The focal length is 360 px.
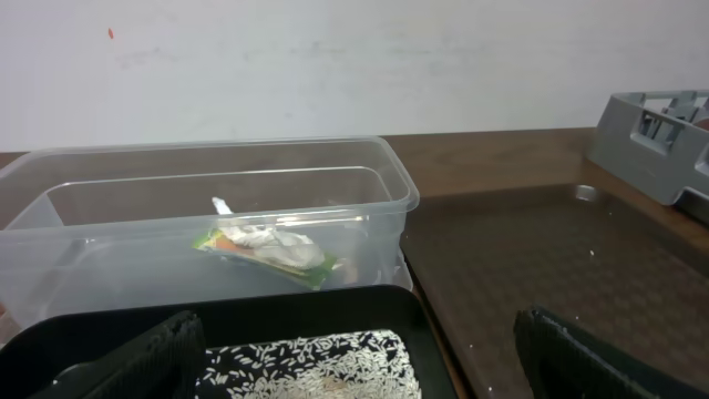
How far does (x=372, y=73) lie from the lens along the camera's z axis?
0.568 metres

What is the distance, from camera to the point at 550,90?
0.640m

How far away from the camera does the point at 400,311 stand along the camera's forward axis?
272 millimetres

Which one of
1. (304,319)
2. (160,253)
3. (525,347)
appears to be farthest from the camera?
(304,319)

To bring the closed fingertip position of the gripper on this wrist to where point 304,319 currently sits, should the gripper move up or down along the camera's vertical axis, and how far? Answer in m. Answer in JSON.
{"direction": "down", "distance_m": 0.056}

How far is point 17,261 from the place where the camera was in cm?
22.3

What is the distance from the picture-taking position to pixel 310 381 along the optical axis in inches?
9.63

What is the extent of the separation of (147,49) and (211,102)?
104mm

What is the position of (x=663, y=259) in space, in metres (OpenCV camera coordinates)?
(0.312, 0.061, 0.364)

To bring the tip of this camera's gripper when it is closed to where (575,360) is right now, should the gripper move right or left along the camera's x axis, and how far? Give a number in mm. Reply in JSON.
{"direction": "right", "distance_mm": 42}

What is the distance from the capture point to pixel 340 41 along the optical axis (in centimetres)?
53.5

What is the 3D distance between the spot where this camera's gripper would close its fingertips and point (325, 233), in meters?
0.165

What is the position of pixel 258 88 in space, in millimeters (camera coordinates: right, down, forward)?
(-150, -170, 546)

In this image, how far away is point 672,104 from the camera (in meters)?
0.560

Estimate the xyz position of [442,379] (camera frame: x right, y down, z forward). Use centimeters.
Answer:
(5.3, 11.3, 22.5)

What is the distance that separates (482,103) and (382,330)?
0.484 meters

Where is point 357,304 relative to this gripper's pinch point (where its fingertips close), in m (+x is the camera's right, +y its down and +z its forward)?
(0.001, 0.044, 0.174)

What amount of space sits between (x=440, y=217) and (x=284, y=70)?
32.2cm

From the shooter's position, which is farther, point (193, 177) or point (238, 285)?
point (193, 177)

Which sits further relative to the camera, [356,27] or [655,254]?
[356,27]

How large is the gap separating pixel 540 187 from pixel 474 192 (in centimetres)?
8.9

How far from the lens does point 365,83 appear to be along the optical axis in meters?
0.573

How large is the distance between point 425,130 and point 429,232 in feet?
0.953

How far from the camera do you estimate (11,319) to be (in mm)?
261

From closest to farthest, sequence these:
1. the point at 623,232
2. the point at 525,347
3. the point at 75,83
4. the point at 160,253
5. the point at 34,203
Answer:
the point at 525,347, the point at 160,253, the point at 34,203, the point at 623,232, the point at 75,83

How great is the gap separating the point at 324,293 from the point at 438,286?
4.60 inches

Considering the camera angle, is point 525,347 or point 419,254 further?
point 419,254
